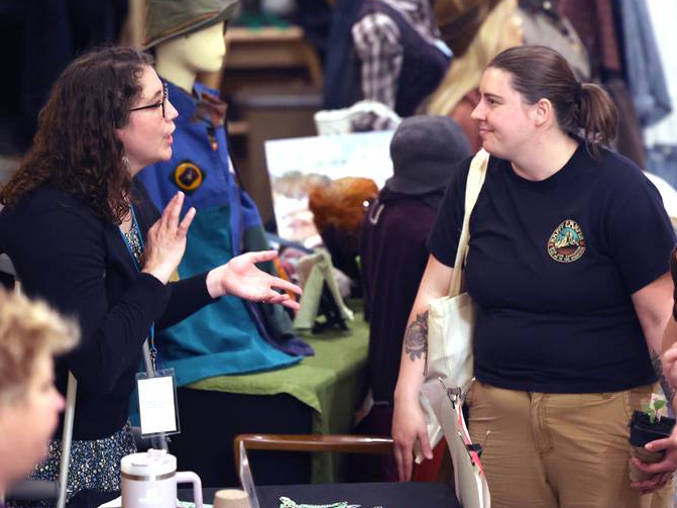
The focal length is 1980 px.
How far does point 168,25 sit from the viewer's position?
18.6 ft

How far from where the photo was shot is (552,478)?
14.3 feet

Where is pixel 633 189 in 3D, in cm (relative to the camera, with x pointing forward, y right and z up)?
(420, 62, 14)

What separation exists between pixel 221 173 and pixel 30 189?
1846 millimetres

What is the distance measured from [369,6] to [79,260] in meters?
5.10

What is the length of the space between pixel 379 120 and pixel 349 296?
102cm

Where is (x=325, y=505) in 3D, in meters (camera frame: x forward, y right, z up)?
(3.82, -0.03, -0.48)

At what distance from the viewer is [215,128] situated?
5.74 metres

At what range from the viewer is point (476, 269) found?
4454 mm

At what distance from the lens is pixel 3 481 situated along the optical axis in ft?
7.98

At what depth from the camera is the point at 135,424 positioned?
16.2 feet

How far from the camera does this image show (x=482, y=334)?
450 centimetres

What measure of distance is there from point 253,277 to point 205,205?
4.09 feet

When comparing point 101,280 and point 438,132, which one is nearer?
point 101,280

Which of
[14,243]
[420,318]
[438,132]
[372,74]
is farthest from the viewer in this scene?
[372,74]

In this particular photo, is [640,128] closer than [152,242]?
No

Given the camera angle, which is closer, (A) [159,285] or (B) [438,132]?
(A) [159,285]

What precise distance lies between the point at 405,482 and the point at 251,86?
8.54 meters

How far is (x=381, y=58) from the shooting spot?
8.60 metres

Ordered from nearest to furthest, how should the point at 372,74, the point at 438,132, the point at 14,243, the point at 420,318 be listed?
the point at 14,243 → the point at 420,318 → the point at 438,132 → the point at 372,74

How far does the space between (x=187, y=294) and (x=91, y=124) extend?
575 mm

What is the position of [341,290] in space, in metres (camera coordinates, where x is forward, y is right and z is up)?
(6.89, 0.01, -0.13)

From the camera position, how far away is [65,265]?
144 inches
